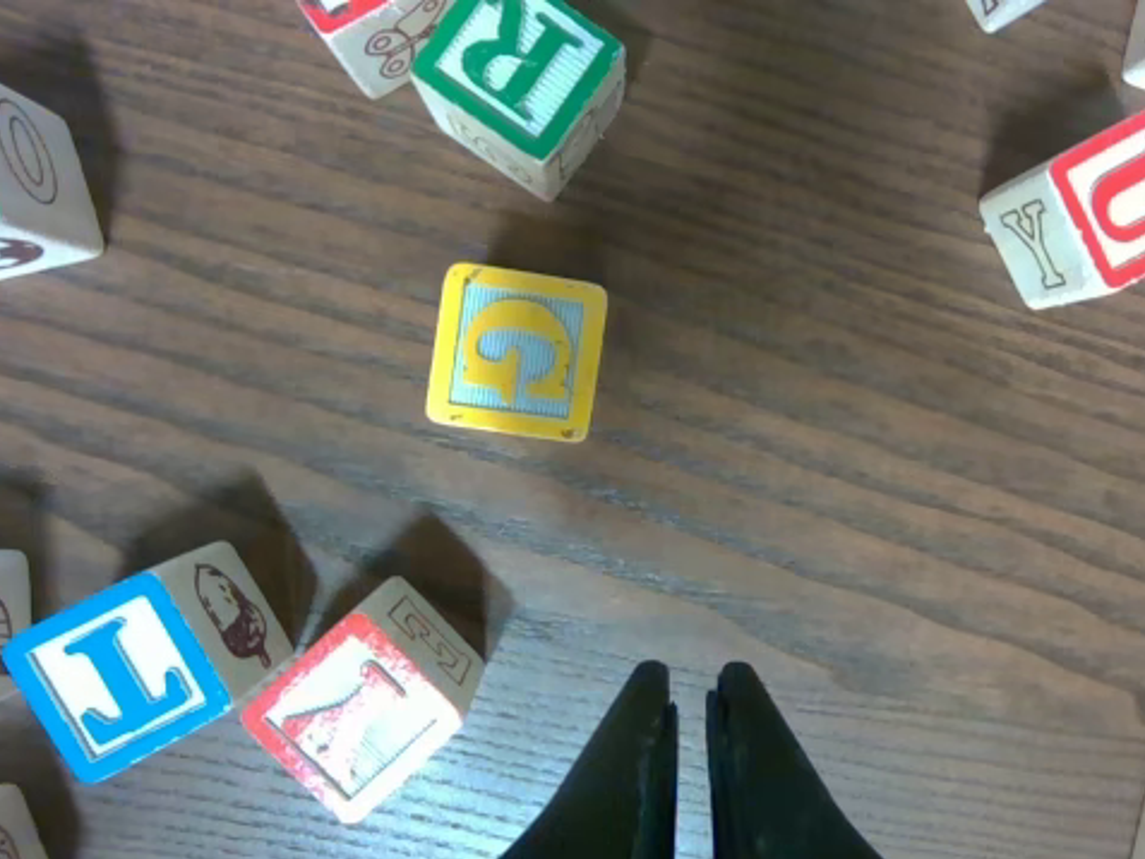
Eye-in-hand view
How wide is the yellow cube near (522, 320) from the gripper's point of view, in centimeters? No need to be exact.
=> 3cm
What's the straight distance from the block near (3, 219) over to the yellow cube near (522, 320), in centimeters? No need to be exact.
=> 9cm
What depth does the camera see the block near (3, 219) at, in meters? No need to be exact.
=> 0.14m
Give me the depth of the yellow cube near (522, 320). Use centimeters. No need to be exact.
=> 14cm
